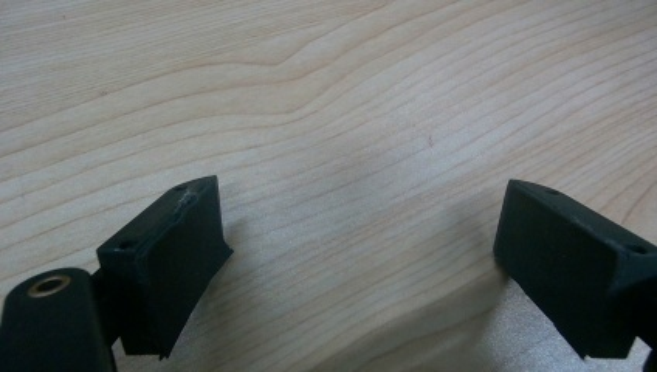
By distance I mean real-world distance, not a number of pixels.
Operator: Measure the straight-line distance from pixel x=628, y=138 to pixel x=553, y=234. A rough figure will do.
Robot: Roughly 8 cm in a straight line.
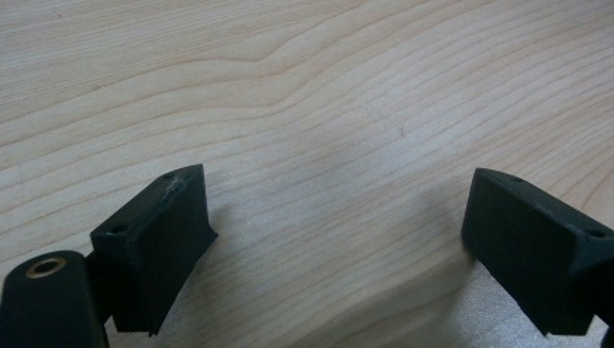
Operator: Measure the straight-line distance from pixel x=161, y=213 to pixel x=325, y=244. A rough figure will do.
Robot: Roughly 5 cm in a straight line.
